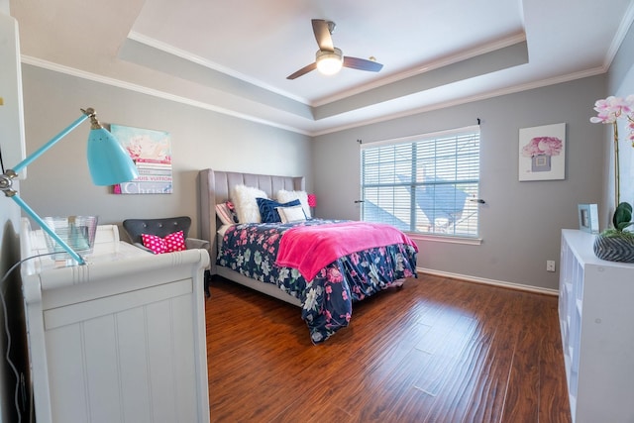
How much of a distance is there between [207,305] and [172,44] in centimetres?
257

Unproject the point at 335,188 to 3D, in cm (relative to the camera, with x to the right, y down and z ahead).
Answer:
(32, -40, 473)

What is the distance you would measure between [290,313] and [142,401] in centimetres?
172

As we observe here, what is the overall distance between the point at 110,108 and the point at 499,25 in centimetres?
375

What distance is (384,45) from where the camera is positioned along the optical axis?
2609 mm

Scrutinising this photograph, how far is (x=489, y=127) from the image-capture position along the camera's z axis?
3.17 metres

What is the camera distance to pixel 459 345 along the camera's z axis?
1939 millimetres

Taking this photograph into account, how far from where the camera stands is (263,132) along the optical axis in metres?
4.19

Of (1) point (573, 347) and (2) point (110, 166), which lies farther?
(1) point (573, 347)

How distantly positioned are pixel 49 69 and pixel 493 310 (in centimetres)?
461

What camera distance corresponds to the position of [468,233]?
3400 millimetres

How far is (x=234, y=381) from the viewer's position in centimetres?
157

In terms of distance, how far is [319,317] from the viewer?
2.06 meters

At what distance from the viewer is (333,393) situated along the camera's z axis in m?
1.47

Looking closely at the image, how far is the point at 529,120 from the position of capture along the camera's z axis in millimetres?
2916

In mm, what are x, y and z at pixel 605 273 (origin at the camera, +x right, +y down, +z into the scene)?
(1254, 271, 1163)

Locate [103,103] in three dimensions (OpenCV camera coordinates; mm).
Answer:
(-2153, -1089, 2701)

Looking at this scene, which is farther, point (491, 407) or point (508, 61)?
point (508, 61)

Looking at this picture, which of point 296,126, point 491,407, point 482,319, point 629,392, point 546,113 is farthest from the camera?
point 296,126

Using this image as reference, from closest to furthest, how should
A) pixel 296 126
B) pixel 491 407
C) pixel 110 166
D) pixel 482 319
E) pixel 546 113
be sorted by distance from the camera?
pixel 110 166 → pixel 491 407 → pixel 482 319 → pixel 546 113 → pixel 296 126

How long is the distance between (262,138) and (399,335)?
333cm

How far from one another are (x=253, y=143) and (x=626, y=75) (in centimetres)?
382
